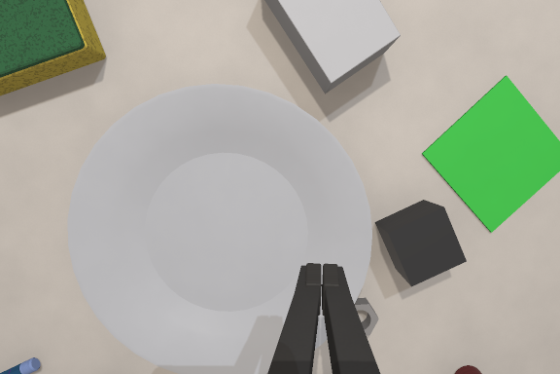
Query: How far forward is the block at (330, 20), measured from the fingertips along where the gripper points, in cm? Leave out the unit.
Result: 12.5
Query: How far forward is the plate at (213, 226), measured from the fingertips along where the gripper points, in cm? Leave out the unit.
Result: 12.3
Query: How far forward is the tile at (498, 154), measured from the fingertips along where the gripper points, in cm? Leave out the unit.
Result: 15.2
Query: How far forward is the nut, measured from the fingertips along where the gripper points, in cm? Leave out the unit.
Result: 10.2
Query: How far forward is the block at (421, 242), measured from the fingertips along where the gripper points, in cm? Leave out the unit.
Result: 9.4
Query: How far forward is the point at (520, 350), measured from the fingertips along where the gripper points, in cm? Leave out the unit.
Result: 11.2
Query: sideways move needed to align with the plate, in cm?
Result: left by 8.1
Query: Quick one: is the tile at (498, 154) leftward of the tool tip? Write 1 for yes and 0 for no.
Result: 0
